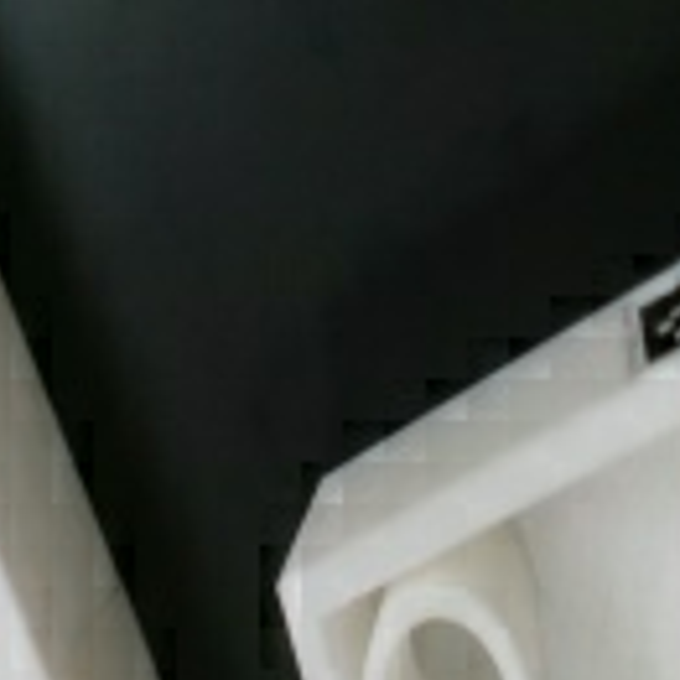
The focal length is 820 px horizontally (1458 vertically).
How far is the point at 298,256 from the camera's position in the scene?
17.9 cm

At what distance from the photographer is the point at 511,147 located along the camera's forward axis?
16.3cm

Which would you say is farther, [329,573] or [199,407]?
[199,407]

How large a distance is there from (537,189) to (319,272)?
0.155ft

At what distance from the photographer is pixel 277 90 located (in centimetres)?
17.4

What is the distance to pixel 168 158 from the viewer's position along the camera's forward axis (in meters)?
0.183

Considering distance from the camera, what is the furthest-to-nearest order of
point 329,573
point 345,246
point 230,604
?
point 230,604
point 345,246
point 329,573

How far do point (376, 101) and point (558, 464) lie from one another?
0.057 meters

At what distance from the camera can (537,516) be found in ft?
0.561

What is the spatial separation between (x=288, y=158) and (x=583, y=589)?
0.265 ft

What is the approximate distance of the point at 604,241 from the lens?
0.161 metres

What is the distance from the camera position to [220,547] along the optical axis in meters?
0.197

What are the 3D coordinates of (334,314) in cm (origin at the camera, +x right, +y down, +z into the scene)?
(-0.1, -0.3, 17.9)

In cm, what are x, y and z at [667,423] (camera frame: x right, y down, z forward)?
(5.4, 0.8, 13.5)

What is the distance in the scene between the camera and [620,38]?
0.507ft

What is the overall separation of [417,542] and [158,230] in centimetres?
7.5

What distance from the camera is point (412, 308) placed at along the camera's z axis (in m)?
0.174

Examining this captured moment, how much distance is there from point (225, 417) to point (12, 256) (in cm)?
5.6

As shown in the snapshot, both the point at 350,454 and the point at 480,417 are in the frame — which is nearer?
the point at 480,417

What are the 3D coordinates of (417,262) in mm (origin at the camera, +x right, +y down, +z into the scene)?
(16, -9, 172)

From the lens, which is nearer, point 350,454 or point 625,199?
point 625,199

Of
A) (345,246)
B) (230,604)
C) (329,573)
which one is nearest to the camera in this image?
(329,573)
